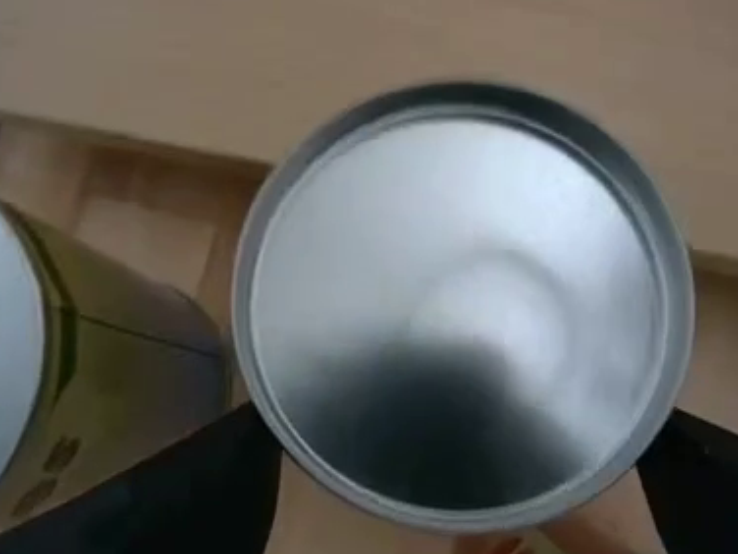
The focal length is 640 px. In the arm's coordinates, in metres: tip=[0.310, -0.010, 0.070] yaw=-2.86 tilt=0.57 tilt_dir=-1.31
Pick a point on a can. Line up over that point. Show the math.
Can: pixel (464, 331)
Going straight down, the gripper lands at: (474, 437)
Gap right in the picture ≈ -0.002 m
Gap up in the picture ≈ 0.013 m
Picture right, in the arm's axes = (cos(yaw), sin(yaw)) = (cos(-2.86), sin(-2.86)) = (-0.961, -0.278)
Picture up, in the arm's axes = (-sin(yaw), cos(yaw)) = (0.278, -0.961)
Move = gap right × picture right + gap up × picture up = -0.002 × (-0.961, -0.278) + 0.013 × (0.278, -0.961) = (0.006, -0.012) m
New position = tip + move = (0.310, -0.010) + (0.006, -0.012) = (0.316, -0.022) m
Length of the move = √(0.006² + (-0.012)²) = 0.013 m
Lined up before the move (within 0.02 m)? 0.013 < 0.02, so yes
